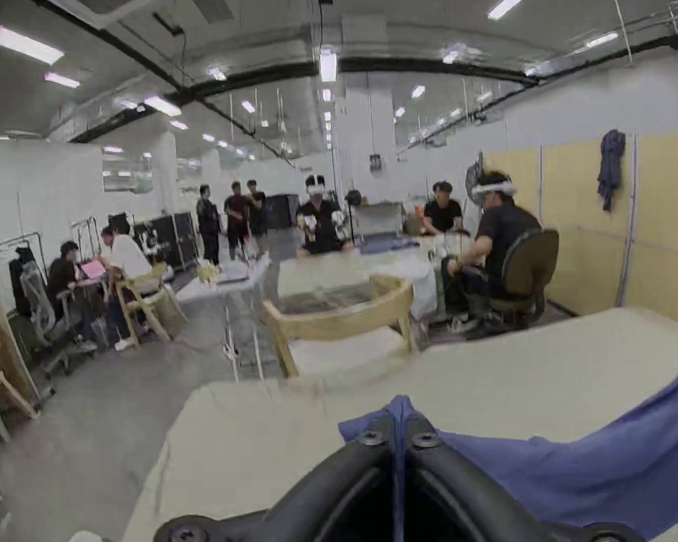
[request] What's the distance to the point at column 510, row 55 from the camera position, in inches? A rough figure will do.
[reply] Roughly 238in.
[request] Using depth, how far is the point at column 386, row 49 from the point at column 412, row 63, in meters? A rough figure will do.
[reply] Roughly 0.88m.
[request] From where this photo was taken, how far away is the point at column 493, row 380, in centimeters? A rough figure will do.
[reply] Roughly 77cm.
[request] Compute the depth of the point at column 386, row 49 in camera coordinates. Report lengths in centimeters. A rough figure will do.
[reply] Roughly 547cm.
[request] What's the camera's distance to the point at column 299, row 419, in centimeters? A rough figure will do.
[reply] Roughly 78cm.
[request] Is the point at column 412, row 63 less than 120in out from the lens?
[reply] Nope.
